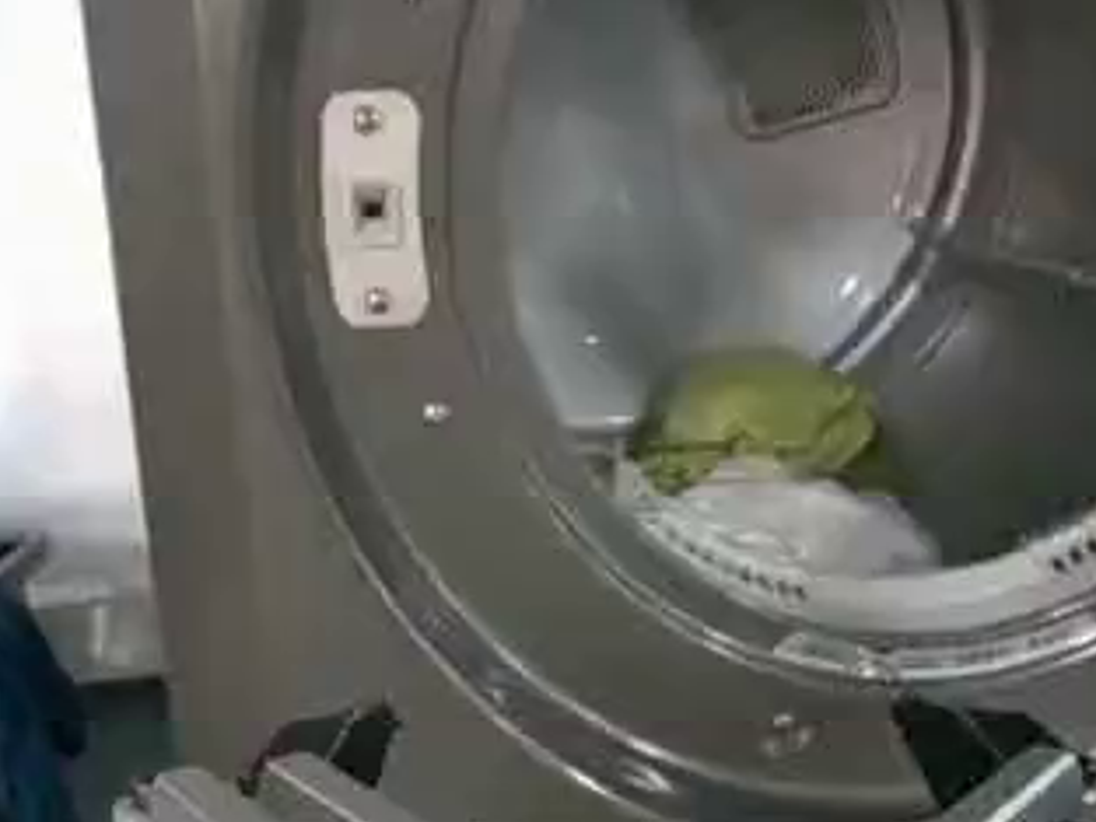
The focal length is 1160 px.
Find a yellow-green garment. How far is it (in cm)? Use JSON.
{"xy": [754, 404], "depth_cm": 12.4}
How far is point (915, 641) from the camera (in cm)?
6.2
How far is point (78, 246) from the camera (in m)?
0.11
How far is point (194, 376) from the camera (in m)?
0.04
